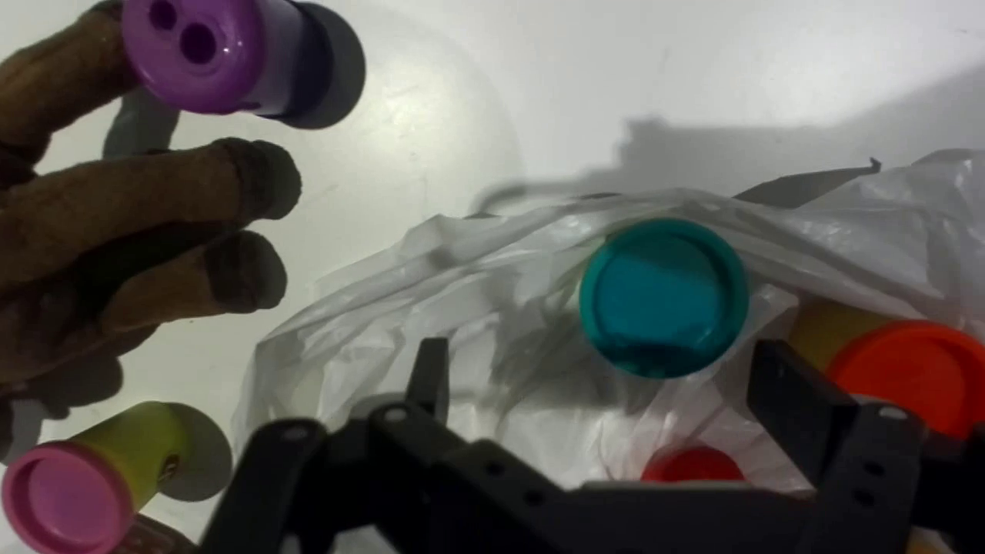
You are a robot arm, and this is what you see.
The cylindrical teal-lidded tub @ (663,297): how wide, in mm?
Maybe 51 mm.
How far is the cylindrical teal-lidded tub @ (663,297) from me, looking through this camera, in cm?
The depth is 17.9 cm.
